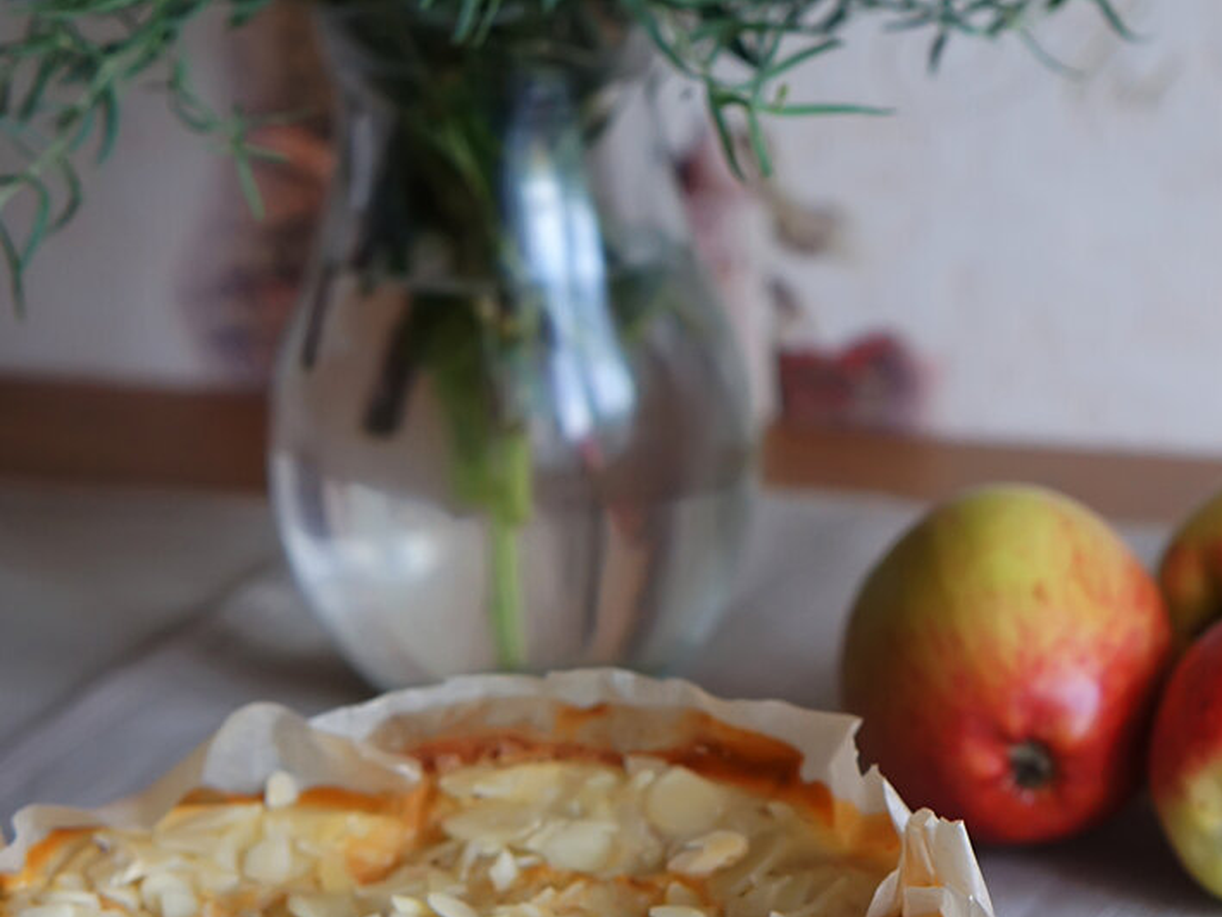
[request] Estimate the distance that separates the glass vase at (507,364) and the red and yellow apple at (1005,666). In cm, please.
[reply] 16.4 centimeters.
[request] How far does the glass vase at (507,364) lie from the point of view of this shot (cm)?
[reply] 85.2 centimeters.
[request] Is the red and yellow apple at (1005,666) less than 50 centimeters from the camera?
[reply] No.
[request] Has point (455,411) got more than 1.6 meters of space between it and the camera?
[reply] No.
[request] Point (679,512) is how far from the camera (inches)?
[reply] 34.4 inches.
